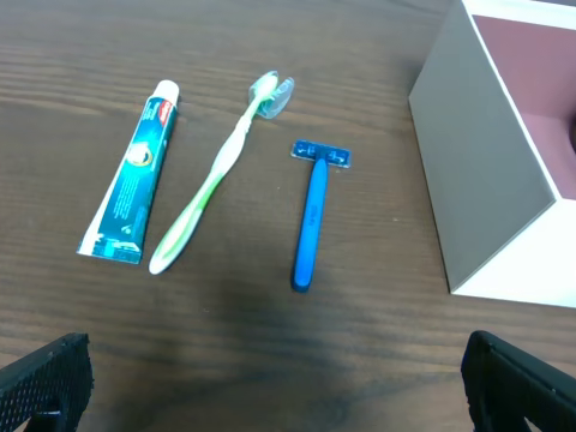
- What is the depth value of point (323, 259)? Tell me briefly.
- The camera depth at point (323, 259) is 24.0 cm.
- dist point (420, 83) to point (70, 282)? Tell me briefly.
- As the crow flies, point (420, 83) to point (70, 282) is 28.9 cm.
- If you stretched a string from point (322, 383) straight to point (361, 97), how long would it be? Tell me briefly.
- The distance separating point (322, 383) and point (361, 97) is roughly 24.0 cm.
